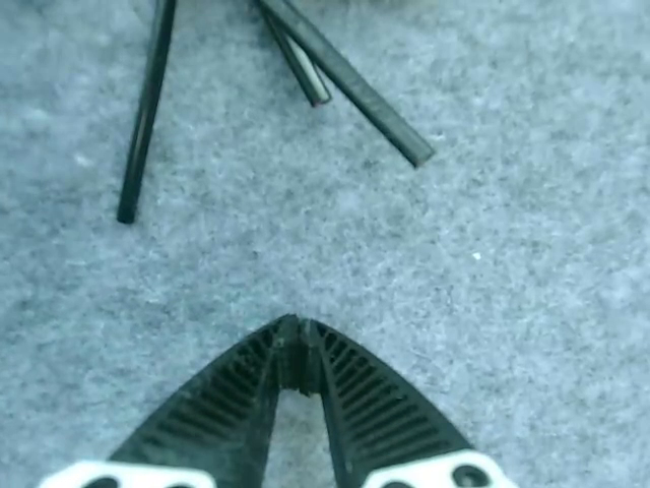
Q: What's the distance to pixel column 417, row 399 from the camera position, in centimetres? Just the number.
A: 9.2
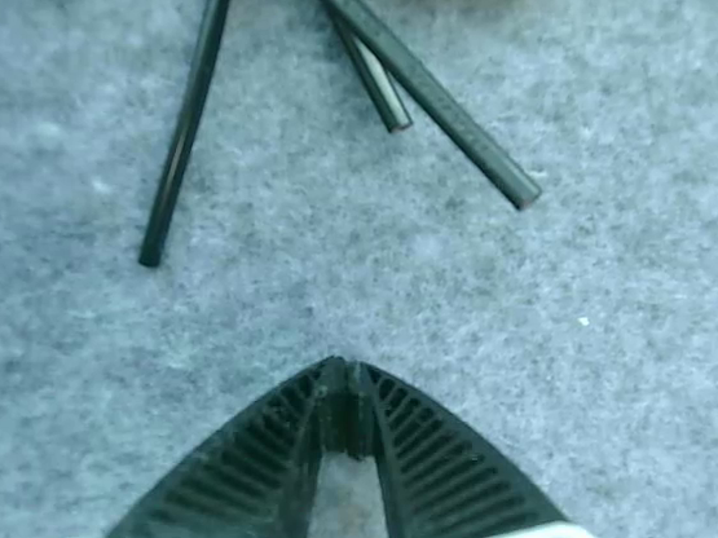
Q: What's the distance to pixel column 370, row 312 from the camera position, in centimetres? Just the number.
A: 12.3
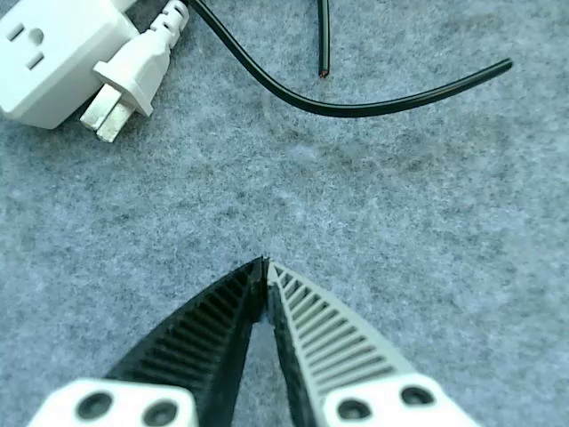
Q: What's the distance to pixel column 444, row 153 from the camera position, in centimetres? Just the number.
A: 13.3
